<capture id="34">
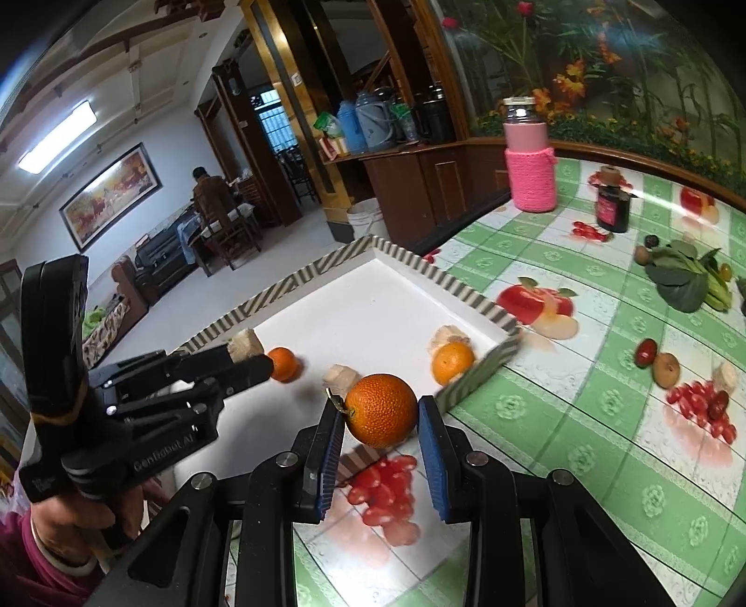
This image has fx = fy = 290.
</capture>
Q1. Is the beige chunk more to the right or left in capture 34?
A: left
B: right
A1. A

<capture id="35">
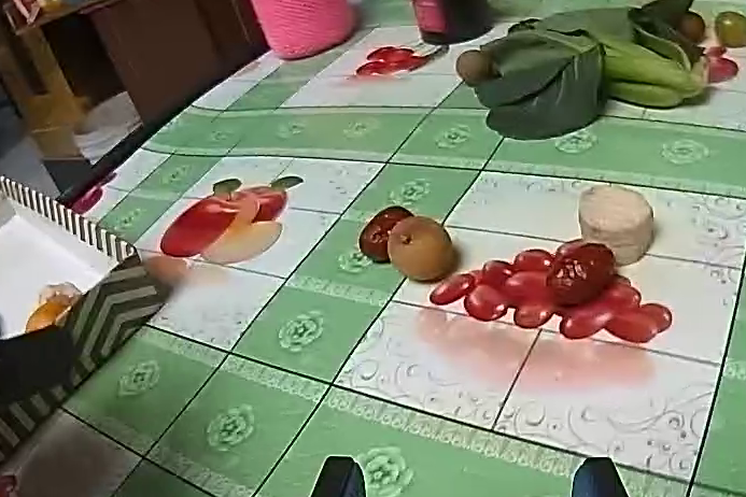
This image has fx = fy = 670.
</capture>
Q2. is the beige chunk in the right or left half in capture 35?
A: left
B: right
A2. B

